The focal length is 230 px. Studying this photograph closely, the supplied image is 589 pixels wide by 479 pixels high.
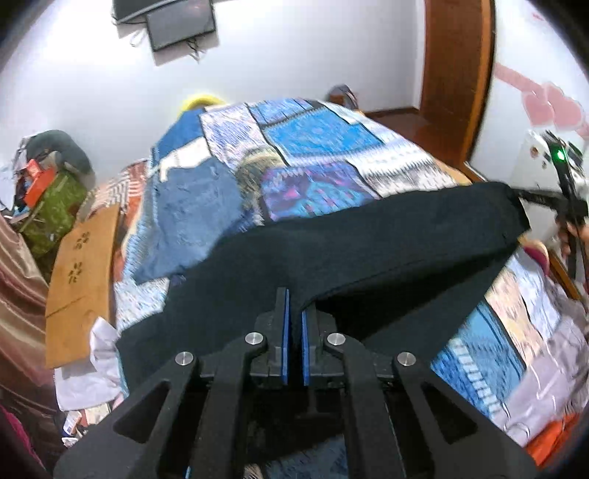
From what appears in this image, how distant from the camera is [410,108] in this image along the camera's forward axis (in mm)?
1967

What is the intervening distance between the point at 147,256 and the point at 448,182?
647mm

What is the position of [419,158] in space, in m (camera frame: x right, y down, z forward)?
(0.296, -0.187, 0.459)

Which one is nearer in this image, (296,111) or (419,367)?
(419,367)

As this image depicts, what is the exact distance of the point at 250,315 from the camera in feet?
0.506

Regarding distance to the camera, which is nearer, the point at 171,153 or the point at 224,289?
the point at 224,289

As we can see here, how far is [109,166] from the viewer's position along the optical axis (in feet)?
3.712

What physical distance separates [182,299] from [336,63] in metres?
1.887

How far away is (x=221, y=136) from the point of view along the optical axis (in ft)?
1.995

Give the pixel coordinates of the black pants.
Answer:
(387, 251)

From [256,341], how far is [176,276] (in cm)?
32.6

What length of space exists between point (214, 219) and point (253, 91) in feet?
4.399

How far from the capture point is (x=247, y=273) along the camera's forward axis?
0.174 m

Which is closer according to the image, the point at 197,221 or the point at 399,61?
the point at 197,221

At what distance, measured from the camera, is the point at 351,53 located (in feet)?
4.393

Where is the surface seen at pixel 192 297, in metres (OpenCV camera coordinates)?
(-0.097, 0.057, 0.193)

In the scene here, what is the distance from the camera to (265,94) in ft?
4.488

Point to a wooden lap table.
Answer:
(79, 279)

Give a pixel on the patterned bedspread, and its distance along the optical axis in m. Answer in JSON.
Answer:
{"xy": [316, 140], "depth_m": 0.537}

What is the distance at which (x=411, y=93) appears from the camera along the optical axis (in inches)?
72.59
